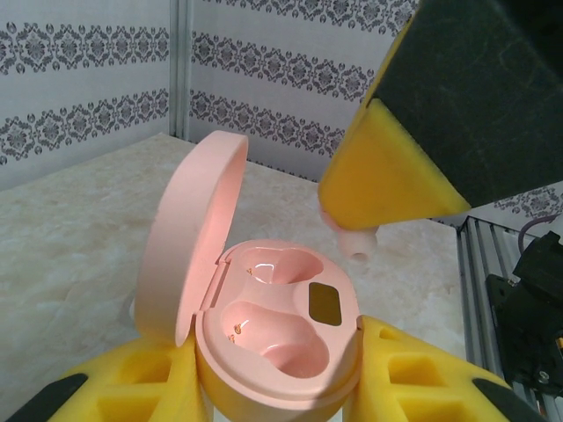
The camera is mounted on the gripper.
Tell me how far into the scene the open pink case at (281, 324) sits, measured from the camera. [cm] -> 8.3 cm
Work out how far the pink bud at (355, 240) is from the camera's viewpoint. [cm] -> 10.6 cm
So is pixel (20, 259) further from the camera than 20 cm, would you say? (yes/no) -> yes
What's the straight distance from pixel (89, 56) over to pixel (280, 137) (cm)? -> 41.7 cm
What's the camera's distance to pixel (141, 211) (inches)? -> 22.0 in
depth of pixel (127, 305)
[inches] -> 15.5 in
